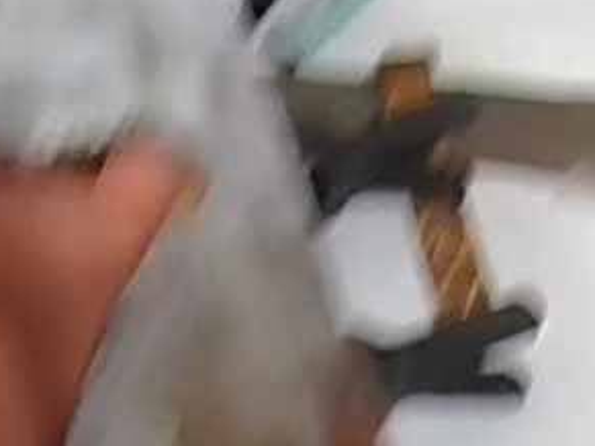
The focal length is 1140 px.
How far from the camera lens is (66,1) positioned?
24.1 centimetres

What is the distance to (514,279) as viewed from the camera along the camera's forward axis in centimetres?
48.4

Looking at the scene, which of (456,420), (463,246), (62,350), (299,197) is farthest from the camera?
(463,246)

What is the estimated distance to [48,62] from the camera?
0.773 ft

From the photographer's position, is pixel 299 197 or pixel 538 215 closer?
pixel 299 197

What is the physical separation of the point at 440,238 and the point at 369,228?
0.03 m

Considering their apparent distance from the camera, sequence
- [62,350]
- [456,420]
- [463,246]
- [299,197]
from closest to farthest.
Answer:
[62,350], [299,197], [456,420], [463,246]

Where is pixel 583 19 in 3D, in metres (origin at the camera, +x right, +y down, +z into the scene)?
(0.148, -0.105, 0.585)

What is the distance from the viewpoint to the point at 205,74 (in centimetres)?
25.1

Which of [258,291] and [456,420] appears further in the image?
[456,420]

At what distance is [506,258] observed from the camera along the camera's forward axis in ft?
1.61

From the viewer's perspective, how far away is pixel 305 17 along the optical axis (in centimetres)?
57.5

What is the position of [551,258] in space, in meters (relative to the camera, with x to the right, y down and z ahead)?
(0.110, 0.015, 0.486)

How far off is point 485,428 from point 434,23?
23.1cm

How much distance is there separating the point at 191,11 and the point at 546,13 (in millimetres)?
372

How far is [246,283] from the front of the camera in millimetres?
236

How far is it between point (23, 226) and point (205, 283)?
0.04m

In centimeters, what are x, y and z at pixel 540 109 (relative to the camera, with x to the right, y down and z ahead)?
(12.1, -5.6, 56.0)

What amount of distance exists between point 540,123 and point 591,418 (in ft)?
0.56

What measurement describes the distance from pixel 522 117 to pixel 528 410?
17.0cm

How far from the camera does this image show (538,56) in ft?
1.89

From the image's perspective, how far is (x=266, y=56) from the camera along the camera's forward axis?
0.56 meters
